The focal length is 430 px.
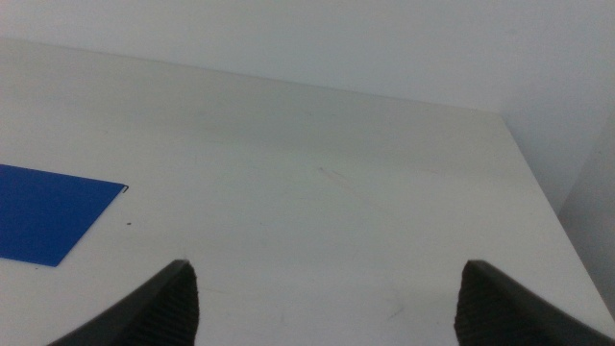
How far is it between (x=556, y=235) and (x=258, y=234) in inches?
10.48

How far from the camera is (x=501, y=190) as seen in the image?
1.457 ft

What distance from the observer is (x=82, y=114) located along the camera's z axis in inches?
19.26

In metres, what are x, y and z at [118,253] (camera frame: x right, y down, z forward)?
(-0.131, 0.056, 0.314)

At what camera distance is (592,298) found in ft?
1.079

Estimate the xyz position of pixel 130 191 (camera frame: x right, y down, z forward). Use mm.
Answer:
(-148, 14, 377)

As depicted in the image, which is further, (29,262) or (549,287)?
(549,287)

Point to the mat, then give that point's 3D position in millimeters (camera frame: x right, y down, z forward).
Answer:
[48, 211], at (-198, 29, 343)

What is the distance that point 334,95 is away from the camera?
0.616 metres

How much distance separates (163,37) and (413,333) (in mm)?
517

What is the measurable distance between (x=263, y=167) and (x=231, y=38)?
0.841ft

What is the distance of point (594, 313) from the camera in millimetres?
315

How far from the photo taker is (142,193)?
0.376 m

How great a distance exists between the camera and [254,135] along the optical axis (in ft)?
1.602

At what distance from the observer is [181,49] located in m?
0.619

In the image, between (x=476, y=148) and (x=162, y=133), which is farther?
(x=476, y=148)

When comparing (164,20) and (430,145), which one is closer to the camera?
(430,145)

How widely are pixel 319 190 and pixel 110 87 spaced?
1.066 ft
